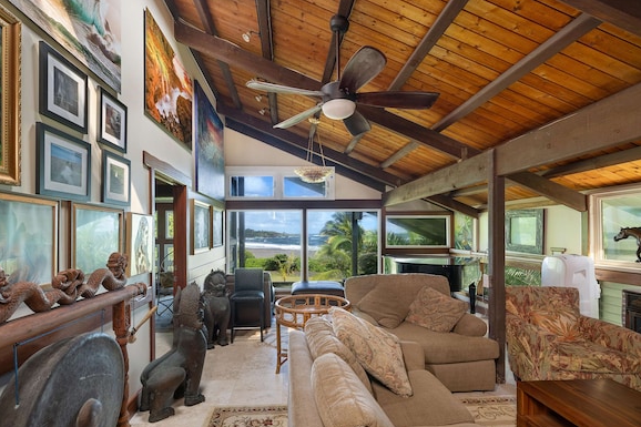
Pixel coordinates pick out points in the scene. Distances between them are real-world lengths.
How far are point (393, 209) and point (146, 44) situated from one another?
5489 millimetres

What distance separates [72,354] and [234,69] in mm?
4488

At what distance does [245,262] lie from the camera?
6.96 m

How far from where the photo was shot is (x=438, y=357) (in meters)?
2.92

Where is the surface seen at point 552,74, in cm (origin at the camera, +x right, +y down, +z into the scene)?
(172, -103, 248)

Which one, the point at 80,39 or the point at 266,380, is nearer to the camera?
the point at 80,39

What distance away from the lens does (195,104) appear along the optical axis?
4.58m

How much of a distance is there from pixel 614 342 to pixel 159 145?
456cm

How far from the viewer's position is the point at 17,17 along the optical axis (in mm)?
1434

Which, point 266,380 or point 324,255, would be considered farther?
point 324,255

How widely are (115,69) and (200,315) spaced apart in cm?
213

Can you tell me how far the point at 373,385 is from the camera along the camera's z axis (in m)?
2.03

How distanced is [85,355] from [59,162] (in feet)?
3.65

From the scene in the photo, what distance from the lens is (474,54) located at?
2581 mm

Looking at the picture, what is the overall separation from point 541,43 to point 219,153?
522 cm

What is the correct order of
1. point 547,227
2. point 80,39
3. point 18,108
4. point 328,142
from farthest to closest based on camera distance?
point 328,142
point 547,227
point 80,39
point 18,108

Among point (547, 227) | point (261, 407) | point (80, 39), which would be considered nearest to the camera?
point (80, 39)

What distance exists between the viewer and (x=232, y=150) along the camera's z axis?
690cm

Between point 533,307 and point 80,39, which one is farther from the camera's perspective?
point 533,307

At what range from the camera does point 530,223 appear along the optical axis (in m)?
5.08

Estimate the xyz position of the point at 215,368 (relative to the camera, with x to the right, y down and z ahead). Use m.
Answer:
(-1.15, 1.70, 3.45)

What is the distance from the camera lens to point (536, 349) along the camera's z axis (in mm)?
2799

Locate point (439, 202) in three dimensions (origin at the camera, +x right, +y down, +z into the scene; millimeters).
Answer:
(2443, -223, 6747)
